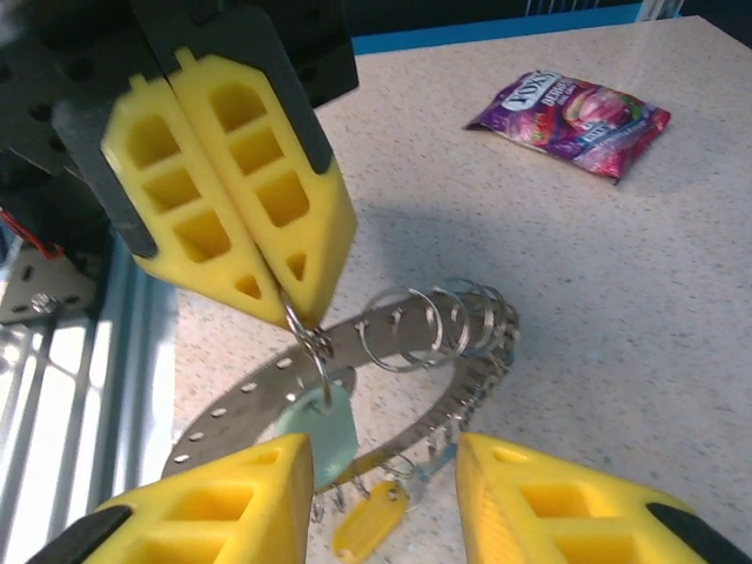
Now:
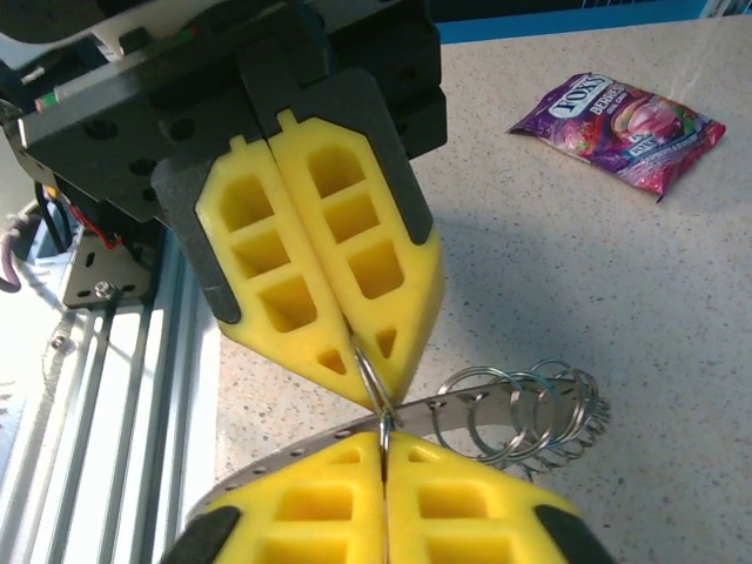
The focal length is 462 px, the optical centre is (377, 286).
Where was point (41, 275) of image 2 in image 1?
out of view
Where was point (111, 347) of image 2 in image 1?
[52, 365]
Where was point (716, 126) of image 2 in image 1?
[661, 113]
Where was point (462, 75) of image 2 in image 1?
[415, 78]
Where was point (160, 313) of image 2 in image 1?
[108, 325]
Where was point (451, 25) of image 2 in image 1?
[403, 34]
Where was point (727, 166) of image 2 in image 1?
[676, 150]
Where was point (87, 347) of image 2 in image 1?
[23, 365]
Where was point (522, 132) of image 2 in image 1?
[478, 127]
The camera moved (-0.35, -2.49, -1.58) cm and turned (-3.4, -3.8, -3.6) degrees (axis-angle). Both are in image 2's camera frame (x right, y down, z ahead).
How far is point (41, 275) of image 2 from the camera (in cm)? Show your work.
Same point in image 1: out of view, so can't triangulate
Depth by eye: about 38.3 cm
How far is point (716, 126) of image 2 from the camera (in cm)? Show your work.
Same point in image 1: (661, 113)
Lens distortion: small
Corrected for the turn = (661, 113) rotated by (3.4, 3.8, 3.6) degrees = (725, 93)
Disparity in y = 93 - 126 = -33 px
Pixels from centre = 93 - 286 = -193 px
Depth = (focal length * move down - pixels from centre * move ahead) / disparity = (462 * (-2.49) - (-193) * (-1.58)) / (-33) = (-1150.38 - 304.94) / (-33) = -1455.32 / (-33) = 44.1 cm
